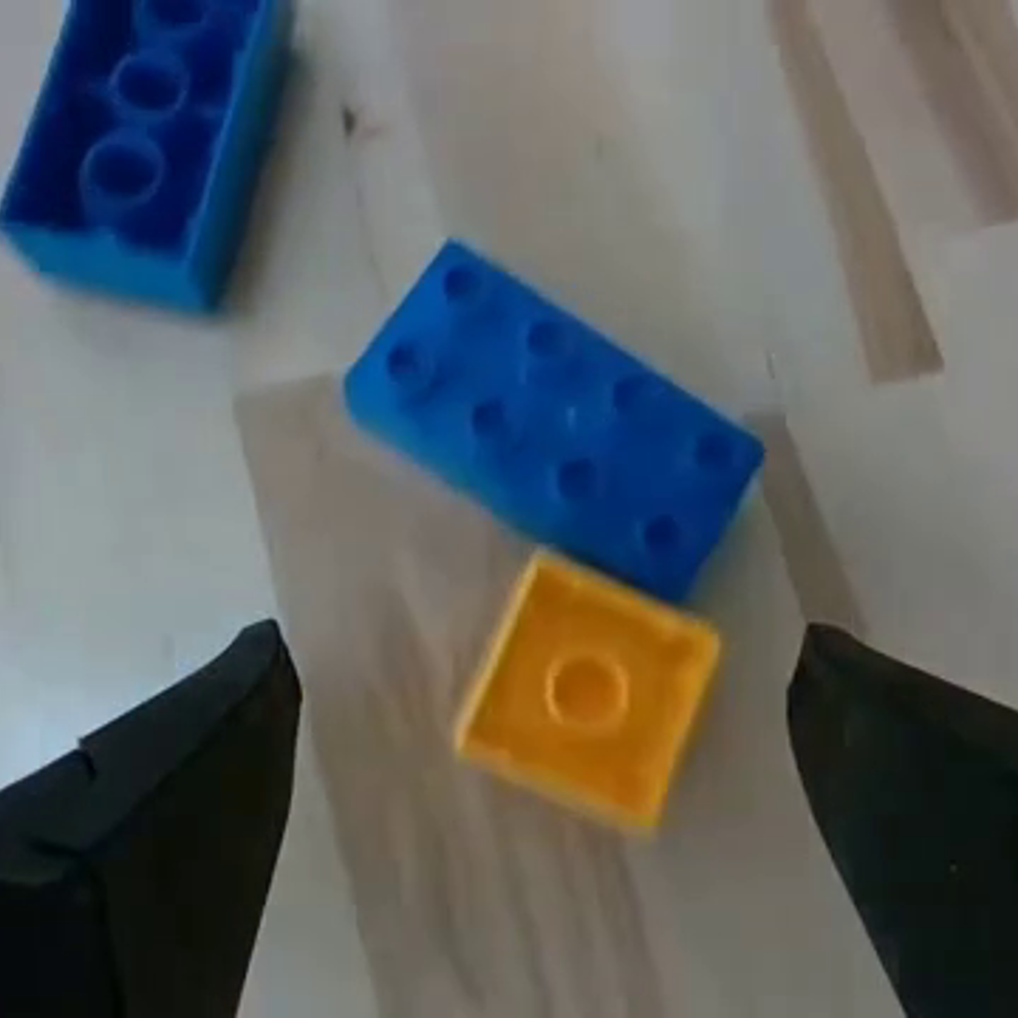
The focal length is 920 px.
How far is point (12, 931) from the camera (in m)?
0.05
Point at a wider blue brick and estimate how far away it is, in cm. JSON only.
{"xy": [518, 405], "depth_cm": 14.7}
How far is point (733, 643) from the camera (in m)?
0.17
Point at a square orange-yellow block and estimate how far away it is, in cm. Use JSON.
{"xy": [600, 660], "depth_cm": 14.1}
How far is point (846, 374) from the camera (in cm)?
17.6
